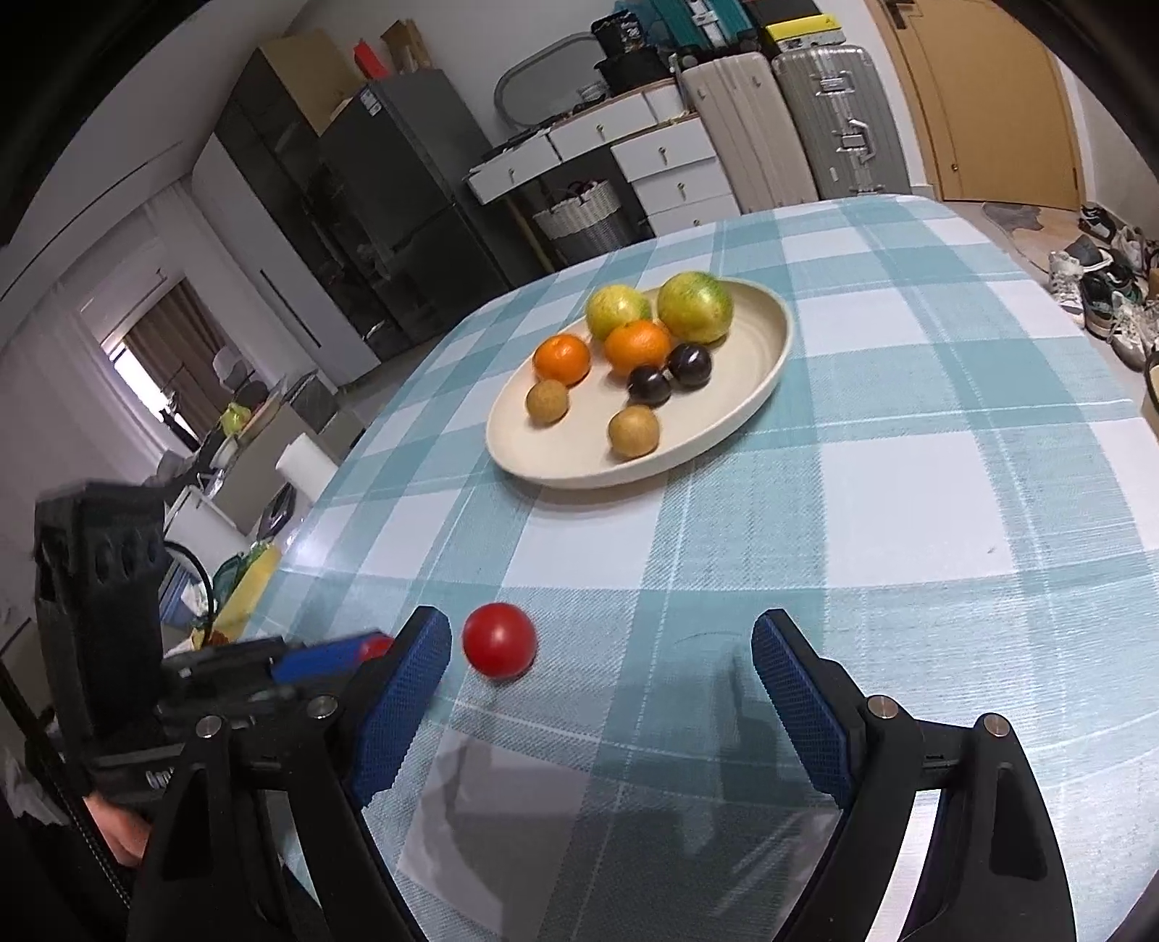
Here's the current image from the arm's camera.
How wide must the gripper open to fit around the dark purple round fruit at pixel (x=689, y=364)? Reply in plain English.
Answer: The real-world width of the dark purple round fruit at pixel (x=689, y=364) is close to 0.027m.
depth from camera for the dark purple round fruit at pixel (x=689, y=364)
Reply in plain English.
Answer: The estimated depth of the dark purple round fruit at pixel (x=689, y=364) from the camera is 0.243m.
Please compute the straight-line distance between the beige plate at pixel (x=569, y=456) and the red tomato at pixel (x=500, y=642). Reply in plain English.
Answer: The distance of the beige plate at pixel (x=569, y=456) from the red tomato at pixel (x=500, y=642) is about 0.130m.
